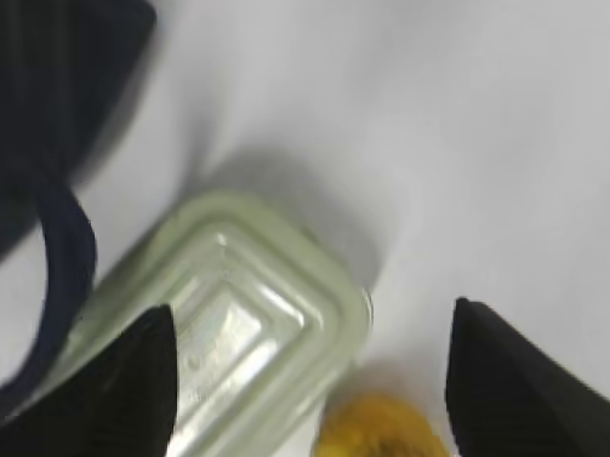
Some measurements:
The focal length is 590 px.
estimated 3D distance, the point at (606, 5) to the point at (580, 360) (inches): 7
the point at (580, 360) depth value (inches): 12
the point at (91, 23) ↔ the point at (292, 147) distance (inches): 5
